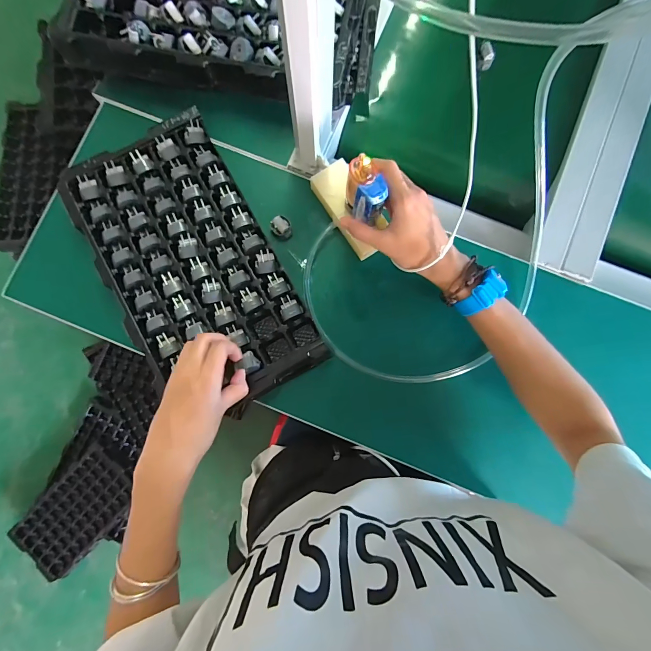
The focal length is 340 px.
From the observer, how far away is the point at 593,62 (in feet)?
1.561

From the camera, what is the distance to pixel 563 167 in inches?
17.68

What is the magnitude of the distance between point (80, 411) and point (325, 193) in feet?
3.978

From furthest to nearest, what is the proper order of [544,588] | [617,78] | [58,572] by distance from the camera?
[58,572]
[617,78]
[544,588]

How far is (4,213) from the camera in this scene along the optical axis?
0.788m

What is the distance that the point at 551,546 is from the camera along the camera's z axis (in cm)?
25.8

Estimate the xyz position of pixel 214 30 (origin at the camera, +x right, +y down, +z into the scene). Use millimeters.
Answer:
(-133, -353, 402)

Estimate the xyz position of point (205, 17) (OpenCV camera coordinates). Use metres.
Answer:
(-0.144, -0.369, 0.403)

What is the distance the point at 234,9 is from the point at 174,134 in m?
0.162

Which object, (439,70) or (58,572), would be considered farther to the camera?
(58,572)

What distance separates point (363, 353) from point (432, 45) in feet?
1.490

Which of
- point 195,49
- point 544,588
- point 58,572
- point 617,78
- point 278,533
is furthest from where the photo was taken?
point 58,572

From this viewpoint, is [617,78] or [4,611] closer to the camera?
[617,78]

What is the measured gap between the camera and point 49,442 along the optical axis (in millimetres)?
1140

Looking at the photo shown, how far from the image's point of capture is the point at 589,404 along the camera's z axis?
0.332 meters

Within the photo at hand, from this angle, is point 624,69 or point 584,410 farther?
point 624,69

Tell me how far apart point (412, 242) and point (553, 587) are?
305 millimetres

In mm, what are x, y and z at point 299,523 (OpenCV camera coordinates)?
(-24, 184, 313)

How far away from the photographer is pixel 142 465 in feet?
0.997

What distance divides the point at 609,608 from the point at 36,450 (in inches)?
59.39

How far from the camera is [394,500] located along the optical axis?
13.16 inches

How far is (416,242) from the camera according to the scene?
0.360 m

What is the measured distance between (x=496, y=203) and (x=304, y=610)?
63.4 cm
